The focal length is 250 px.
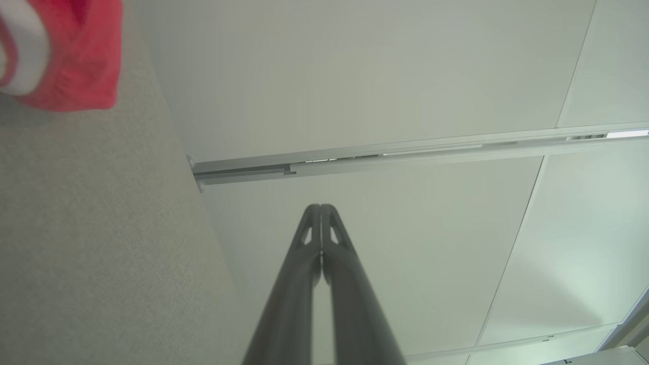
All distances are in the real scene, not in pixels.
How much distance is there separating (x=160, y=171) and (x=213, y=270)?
0.18 m

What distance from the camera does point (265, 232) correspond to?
2.518 ft

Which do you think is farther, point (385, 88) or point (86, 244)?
point (385, 88)

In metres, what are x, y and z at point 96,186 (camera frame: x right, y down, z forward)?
(-0.167, -0.007, 0.178)

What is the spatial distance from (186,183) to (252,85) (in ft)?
1.10

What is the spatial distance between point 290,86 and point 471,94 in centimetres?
44.9

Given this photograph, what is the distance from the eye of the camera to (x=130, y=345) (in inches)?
7.43

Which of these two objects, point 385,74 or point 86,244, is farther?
point 385,74

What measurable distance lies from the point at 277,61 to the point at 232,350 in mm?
575

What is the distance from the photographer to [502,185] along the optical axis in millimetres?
751

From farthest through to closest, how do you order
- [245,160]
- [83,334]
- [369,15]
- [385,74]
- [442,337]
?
1. [442,337]
2. [245,160]
3. [385,74]
4. [369,15]
5. [83,334]

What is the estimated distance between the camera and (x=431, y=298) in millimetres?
955

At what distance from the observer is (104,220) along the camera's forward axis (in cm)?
18.2

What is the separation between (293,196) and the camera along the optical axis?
720 mm

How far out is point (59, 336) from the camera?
137 mm

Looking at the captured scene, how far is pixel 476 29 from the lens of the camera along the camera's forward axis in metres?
0.55

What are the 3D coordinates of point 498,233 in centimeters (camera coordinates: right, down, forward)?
(59.6, 13.2, 83.5)

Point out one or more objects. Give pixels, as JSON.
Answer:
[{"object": "garment", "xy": [86, 61]}]
